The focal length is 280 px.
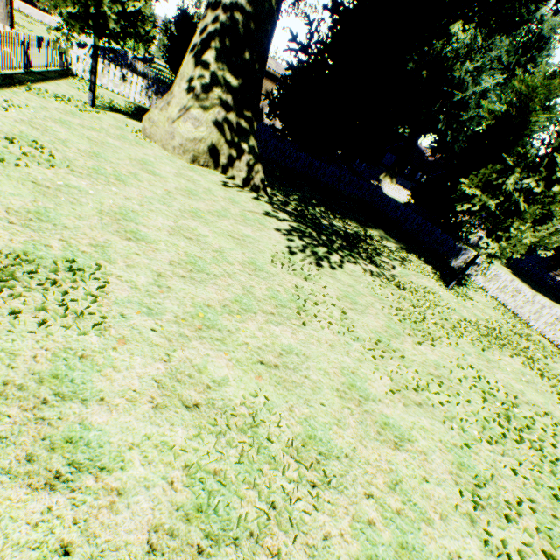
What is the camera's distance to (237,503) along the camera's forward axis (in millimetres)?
2662

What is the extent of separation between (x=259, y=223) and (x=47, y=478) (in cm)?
756

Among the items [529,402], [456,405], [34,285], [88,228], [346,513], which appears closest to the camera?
[346,513]

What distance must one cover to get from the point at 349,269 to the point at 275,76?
4193cm

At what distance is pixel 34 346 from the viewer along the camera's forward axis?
9.92ft

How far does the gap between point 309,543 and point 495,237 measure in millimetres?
11787

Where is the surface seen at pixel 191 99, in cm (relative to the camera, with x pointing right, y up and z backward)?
(-319, 650, -1007)

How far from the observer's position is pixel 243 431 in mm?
3248

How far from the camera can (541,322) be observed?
1260 cm

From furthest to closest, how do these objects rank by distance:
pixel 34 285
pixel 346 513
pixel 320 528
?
pixel 34 285
pixel 346 513
pixel 320 528

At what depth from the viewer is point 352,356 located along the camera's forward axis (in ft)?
17.5

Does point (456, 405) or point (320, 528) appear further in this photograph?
point (456, 405)

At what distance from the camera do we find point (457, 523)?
347 centimetres

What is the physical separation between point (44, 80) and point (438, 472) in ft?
59.1

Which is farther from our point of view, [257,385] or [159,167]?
[159,167]

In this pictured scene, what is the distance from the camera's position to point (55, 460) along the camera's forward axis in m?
2.36

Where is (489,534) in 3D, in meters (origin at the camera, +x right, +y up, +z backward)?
(2.62, -3.18, -3.50)

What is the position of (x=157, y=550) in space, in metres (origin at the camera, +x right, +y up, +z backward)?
(-0.96, -2.12, -2.19)

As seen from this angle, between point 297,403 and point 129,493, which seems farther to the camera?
point 297,403

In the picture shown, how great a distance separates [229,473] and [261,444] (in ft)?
1.60

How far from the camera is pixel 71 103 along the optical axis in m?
10.7

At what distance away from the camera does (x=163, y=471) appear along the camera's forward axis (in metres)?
2.62

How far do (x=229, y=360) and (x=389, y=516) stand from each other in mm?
2629
